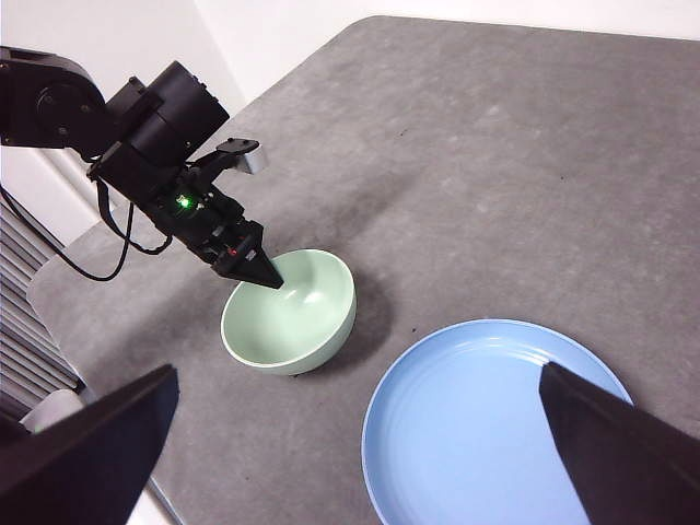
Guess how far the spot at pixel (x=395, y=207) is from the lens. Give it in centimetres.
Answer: 59.4 cm
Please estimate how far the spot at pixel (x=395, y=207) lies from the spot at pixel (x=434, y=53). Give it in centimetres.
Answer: 35.4 cm
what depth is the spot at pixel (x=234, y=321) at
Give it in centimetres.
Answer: 49.9 cm
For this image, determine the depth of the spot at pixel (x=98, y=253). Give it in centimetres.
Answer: 71.3 cm
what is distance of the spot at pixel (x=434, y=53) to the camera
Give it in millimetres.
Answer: 805 mm
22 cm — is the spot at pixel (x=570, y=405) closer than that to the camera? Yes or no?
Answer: Yes
